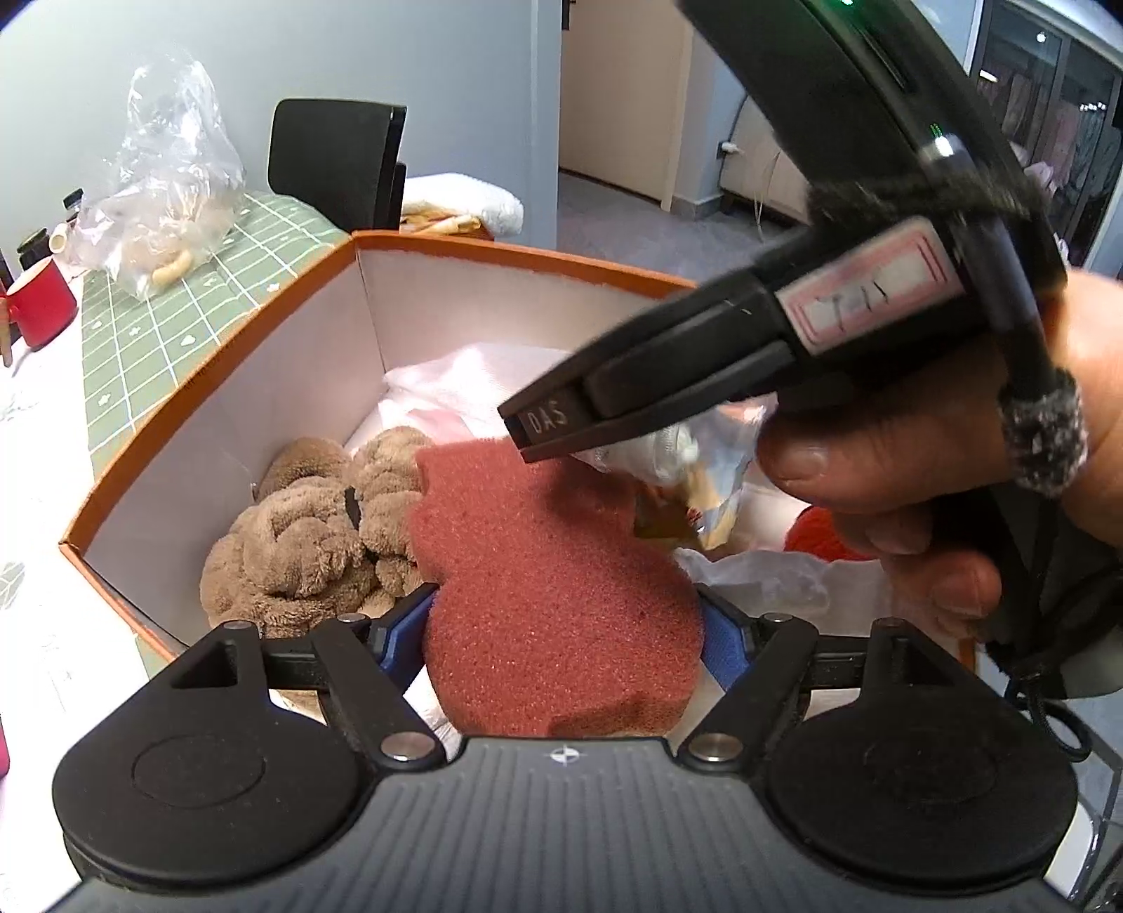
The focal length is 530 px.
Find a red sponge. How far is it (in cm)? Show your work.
Position in the image: (554, 576)
Endpoints: (438, 592), (691, 583)
Span in pixels = √((691 - 438)² + (592 - 583)²) = 253 px
Actual span ≈ 6.9 cm
Distance = focal length · actual span / span in pixels = 530 · 6.9 / 253 = 14.5 cm
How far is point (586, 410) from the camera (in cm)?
10.2
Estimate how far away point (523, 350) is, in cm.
26.7
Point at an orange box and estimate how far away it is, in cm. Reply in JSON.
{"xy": [491, 252], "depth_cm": 23.1}
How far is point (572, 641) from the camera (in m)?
0.13
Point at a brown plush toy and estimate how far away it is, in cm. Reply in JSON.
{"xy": [302, 541], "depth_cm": 18.0}
